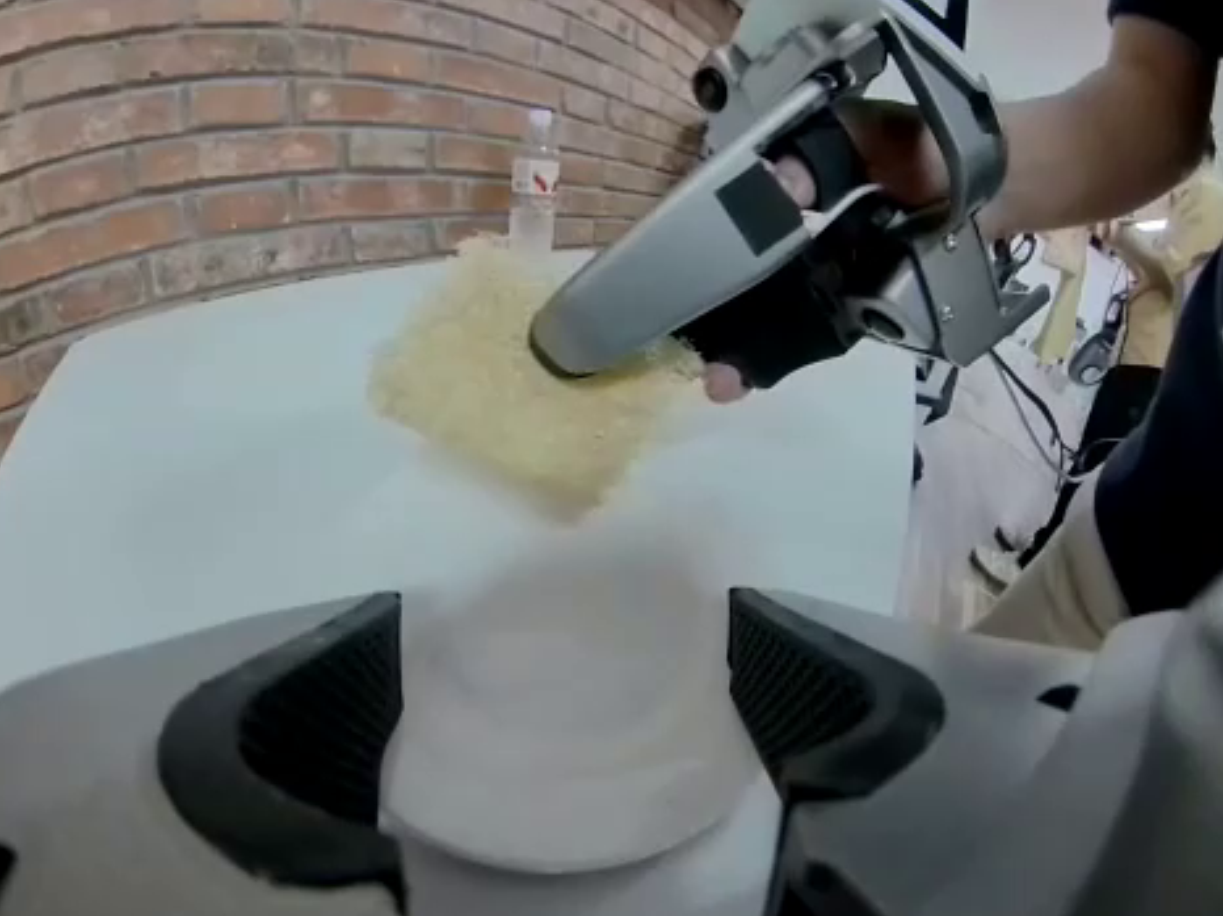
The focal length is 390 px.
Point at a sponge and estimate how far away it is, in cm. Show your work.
Pixel: (457, 376)
Endpoints: (416, 312), (645, 446)
Span in pixels = √((645 − 416)² + (446 − 312)²) = 265 px
Real span ≈ 8.8 cm
Distance from the camera = focal length × real span / span in pixels = 390 × 8.8 / 265 = 13.0 cm
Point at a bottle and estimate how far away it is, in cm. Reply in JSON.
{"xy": [539, 161], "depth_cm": 53.8}
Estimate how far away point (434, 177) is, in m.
0.500
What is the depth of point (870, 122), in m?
0.103
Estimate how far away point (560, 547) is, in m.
0.145
